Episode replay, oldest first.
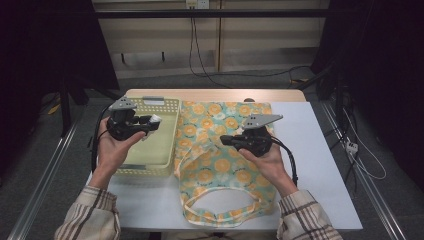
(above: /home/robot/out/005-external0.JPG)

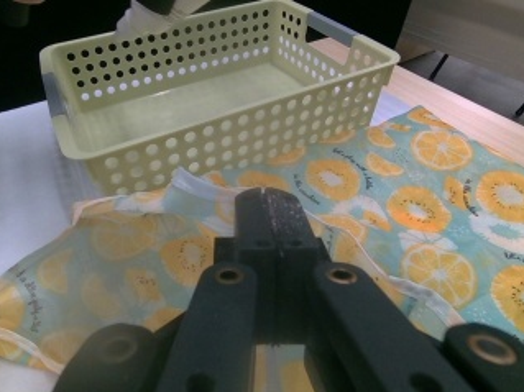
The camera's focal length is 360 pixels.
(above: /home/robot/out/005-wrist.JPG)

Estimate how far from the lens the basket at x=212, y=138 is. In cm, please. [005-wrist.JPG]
27.6 centimeters.
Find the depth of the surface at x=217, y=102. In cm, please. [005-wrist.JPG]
42.5 centimeters.
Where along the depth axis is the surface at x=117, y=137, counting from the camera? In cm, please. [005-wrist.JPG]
37.7 centimeters.
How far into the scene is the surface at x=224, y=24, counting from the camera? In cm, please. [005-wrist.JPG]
43.2 centimeters.
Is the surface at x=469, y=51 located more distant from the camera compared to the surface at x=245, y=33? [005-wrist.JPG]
Yes.
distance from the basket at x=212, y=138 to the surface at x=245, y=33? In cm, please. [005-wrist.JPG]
24.0 centimeters.
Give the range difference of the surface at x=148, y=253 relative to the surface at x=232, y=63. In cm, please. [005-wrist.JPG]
-23.2 centimeters.
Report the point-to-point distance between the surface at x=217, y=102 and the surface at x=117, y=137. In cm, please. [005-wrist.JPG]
12.4 centimeters.
